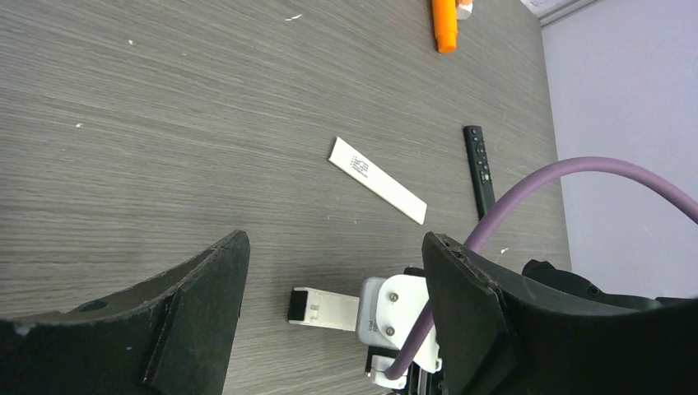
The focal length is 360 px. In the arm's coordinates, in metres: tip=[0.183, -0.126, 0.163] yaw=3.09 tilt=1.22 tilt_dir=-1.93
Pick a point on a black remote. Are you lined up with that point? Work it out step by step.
Black remote: at (481, 174)
Where the gripper would land if lowered straight down: (210, 260)
Error right in the picture ≈ 0.375 m
Error up in the picture ≈ 0.140 m
Picture right, in the arm's axes = (cos(yaw), sin(yaw)) = (cos(3.09), sin(3.09)) = (-0.999, 0.052)
Picture up, in the arm's axes = (-sin(yaw), cos(yaw)) = (-0.052, -0.999)
Move = error right × picture right + error up × picture up = 0.375 × (-0.999, 0.052) + 0.140 × (-0.052, -0.999) = (-0.382, -0.120) m
New position = tip + move = (0.183, -0.126) + (-0.382, -0.120) = (-0.199, -0.246) m
Length of the move = √((-0.382)² + (-0.120)²) = 0.400 m
Lined up (within 0.02 m)? 0.400 ≥ 0.02, so no
